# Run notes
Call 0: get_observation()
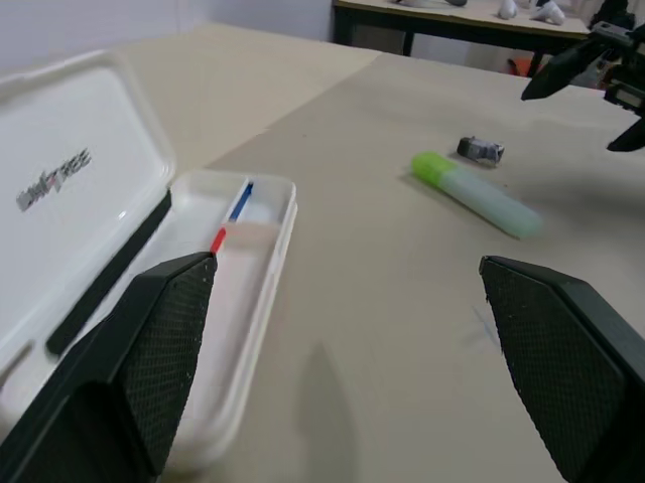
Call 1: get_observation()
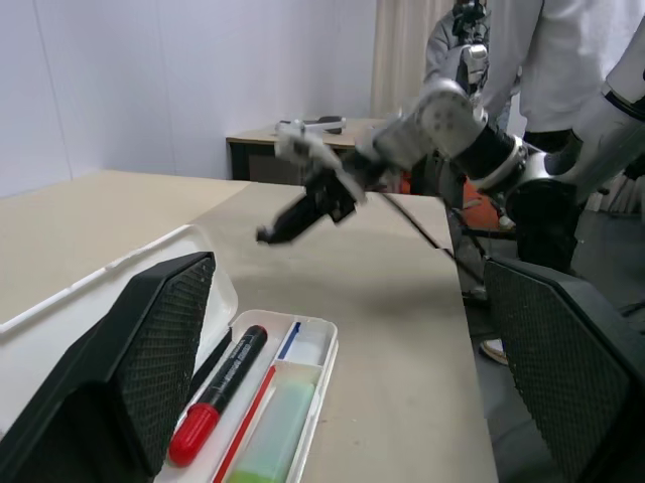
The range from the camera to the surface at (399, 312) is 0.37 m.
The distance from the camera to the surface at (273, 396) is 0.26 m.
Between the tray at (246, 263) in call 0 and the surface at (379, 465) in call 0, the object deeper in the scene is the tray at (246, 263) in call 0.
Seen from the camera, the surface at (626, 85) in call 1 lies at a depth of 0.32 m.
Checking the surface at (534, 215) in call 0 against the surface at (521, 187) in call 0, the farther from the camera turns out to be the surface at (521, 187) in call 0.
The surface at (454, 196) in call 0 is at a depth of 0.30 m.
